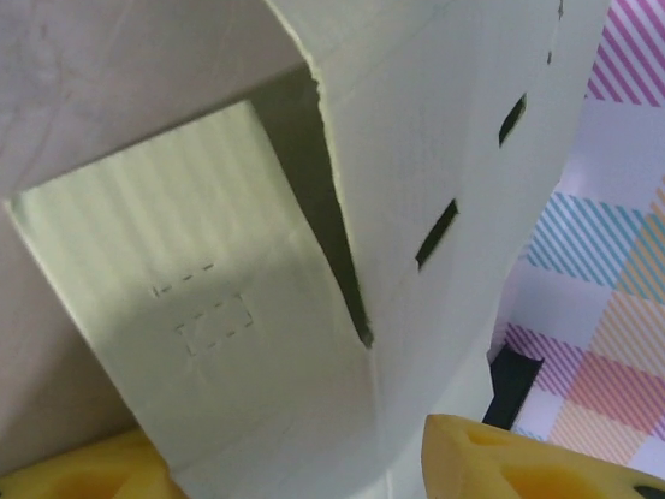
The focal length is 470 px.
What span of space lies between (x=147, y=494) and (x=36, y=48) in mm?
57

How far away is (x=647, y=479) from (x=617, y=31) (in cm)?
38.8

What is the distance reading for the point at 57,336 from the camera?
6.5 centimetres

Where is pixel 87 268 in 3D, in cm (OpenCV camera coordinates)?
(-3.0, 0.2, 5.7)

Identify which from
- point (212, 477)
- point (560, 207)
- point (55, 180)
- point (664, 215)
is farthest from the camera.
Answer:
point (560, 207)

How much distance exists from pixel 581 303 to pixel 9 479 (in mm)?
524

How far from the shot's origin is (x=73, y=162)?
5.8cm

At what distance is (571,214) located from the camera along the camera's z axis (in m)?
0.450

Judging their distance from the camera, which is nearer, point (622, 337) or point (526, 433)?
point (622, 337)

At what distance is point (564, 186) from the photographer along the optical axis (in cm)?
44.1

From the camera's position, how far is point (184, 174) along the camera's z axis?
6.0 centimetres

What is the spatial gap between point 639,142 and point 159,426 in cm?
43.7

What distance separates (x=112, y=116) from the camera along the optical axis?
60 mm

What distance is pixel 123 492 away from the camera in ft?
0.201

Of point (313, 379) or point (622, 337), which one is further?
point (622, 337)

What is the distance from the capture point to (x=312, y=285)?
0.075 metres

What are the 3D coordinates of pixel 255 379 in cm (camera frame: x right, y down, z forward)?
(-1.2, 2.1, 7.5)

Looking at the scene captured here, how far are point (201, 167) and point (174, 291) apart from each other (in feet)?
0.056

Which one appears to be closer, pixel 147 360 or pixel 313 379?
pixel 147 360

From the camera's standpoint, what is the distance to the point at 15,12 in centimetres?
4.9

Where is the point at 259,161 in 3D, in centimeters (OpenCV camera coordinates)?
(-1.0, -1.2, 6.5)

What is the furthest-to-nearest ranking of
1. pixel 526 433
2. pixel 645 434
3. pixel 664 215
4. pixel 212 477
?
pixel 526 433 > pixel 645 434 > pixel 664 215 > pixel 212 477

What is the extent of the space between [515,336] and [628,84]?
294 mm
